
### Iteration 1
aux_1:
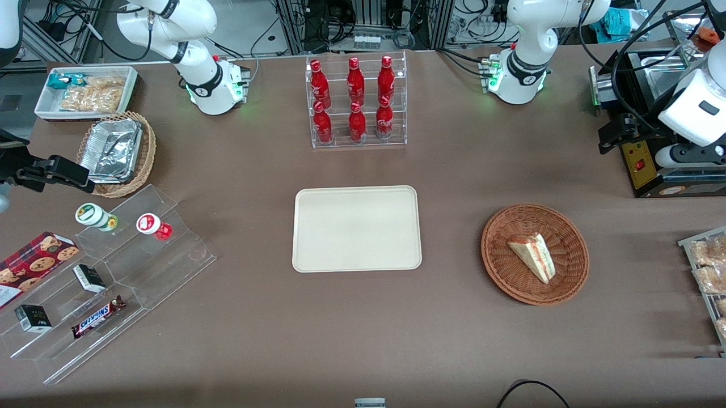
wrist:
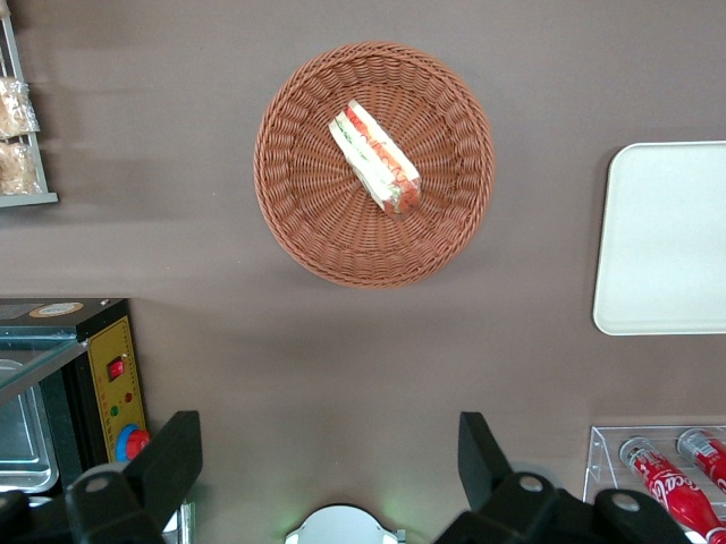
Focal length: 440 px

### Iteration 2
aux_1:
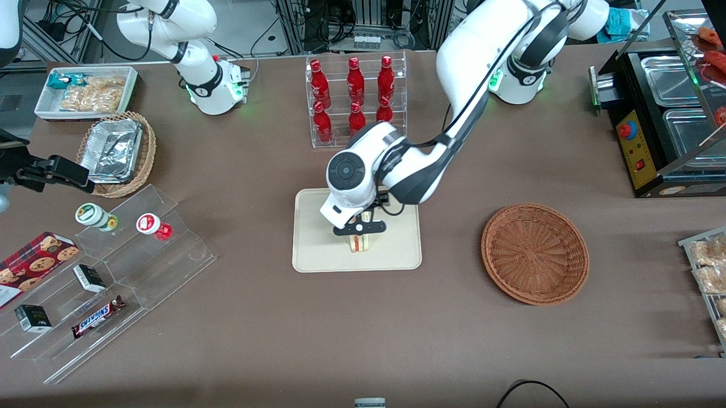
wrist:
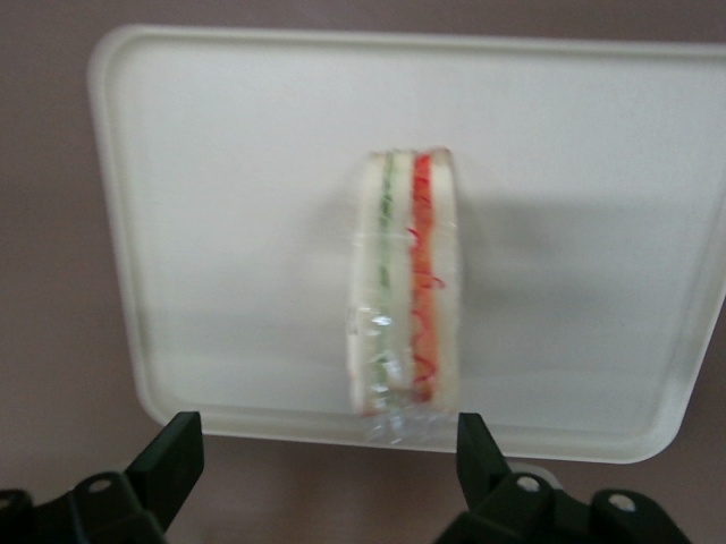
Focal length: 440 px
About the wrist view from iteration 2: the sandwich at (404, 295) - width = 5.0 centimeters
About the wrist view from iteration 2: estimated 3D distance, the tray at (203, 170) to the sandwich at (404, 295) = 15.5 centimeters
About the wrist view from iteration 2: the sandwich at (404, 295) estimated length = 14.4 centimeters
